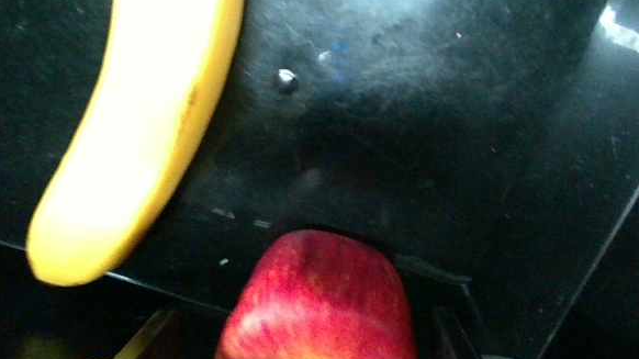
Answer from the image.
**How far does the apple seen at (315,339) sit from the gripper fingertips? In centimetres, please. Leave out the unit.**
4.3

